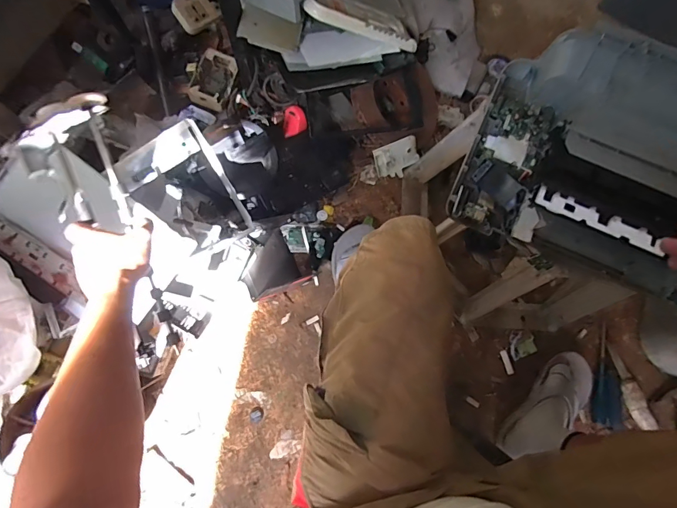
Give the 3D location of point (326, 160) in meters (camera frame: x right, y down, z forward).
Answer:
(-0.029, -0.220, 0.932)

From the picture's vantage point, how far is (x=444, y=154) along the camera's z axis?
820 mm

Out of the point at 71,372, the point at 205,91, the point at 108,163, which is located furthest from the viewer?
the point at 205,91

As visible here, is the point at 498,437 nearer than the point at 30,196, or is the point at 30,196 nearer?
the point at 30,196

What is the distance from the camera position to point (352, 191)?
0.976 m

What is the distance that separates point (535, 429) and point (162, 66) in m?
1.165

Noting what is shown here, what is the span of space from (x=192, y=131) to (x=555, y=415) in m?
0.855

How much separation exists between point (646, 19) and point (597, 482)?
1.230m

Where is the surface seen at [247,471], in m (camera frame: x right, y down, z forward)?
(-0.184, 0.438, 0.813)

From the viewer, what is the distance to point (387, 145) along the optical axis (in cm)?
91.5

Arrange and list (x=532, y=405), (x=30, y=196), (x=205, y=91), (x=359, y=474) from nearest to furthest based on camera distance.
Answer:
1. (x=359, y=474)
2. (x=30, y=196)
3. (x=532, y=405)
4. (x=205, y=91)

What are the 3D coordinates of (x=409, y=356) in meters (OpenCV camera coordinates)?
(0.072, 0.104, 0.403)

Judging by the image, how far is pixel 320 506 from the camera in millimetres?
384

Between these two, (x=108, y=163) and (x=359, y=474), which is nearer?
(x=359, y=474)

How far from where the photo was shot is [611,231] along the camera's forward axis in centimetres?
54.8

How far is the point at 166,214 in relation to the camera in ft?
2.351

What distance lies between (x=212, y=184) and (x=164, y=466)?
0.572 meters

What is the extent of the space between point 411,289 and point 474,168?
27.4 centimetres

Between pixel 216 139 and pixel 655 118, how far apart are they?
74.1 cm

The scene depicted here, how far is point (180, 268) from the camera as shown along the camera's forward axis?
2.355 feet

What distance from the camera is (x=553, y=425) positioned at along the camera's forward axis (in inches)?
29.62

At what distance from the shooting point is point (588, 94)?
541 mm

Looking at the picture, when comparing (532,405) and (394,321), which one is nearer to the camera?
(394,321)
